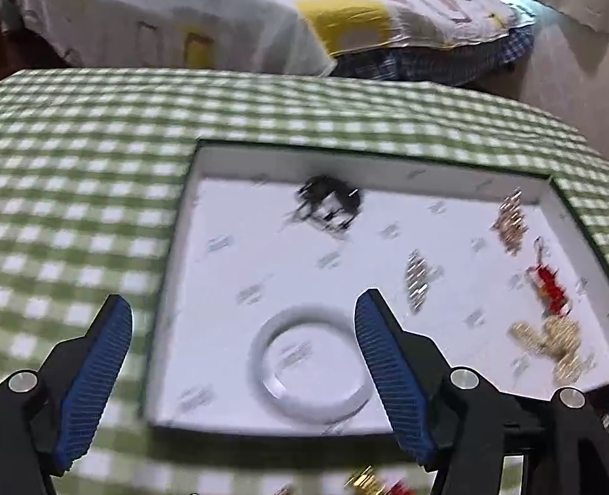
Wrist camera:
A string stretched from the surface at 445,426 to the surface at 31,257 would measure 0.26 m.
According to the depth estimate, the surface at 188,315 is 0.22 m from the camera.
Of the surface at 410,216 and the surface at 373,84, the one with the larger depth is the surface at 373,84.
